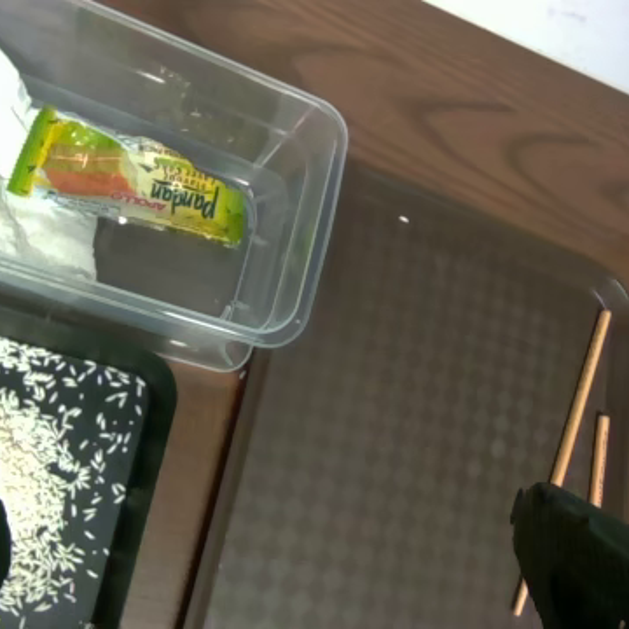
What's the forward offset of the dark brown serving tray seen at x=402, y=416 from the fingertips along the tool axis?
9.7 in
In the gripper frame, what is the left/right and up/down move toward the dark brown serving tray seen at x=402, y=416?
right 3.9 in, then down 6.3 in
